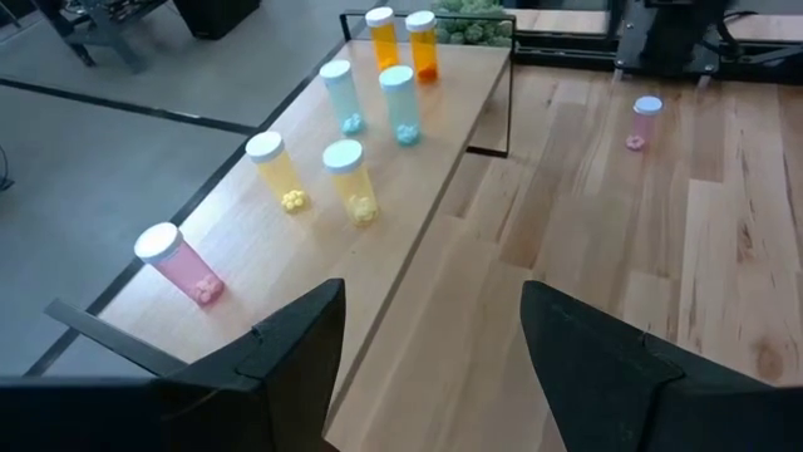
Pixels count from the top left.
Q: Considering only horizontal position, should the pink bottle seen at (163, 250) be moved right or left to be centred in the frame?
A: Right.
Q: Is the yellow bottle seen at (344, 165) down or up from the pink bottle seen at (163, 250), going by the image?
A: Up.
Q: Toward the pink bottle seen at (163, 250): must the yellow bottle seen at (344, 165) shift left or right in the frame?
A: Left.
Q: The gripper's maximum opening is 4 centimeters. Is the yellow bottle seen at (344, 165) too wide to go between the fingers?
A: No.
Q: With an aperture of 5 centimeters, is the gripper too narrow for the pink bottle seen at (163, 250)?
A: No.
